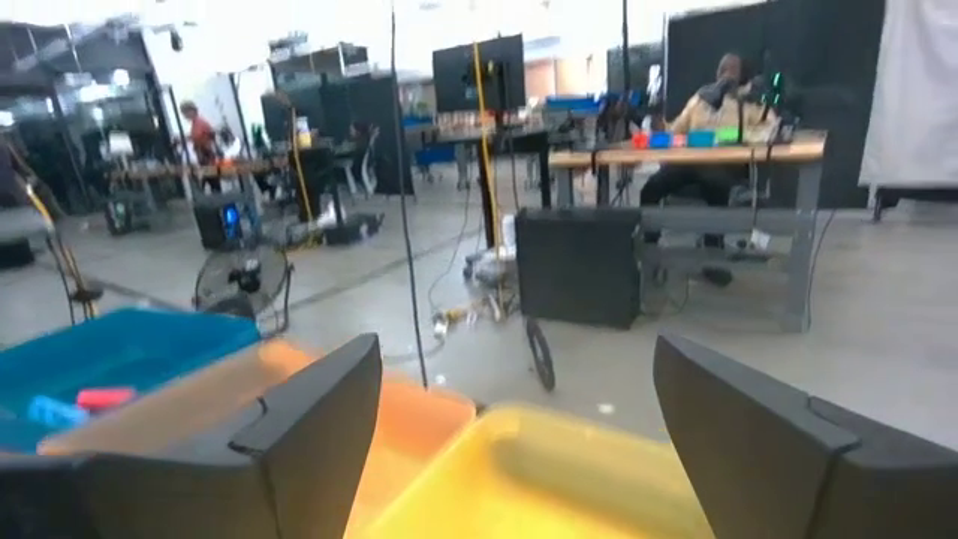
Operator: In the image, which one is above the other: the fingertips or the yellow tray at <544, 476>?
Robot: The fingertips.
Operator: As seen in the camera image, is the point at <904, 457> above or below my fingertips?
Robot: Below.
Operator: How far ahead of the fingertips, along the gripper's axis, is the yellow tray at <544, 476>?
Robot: 156 mm.
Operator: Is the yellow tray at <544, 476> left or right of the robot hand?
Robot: Right.
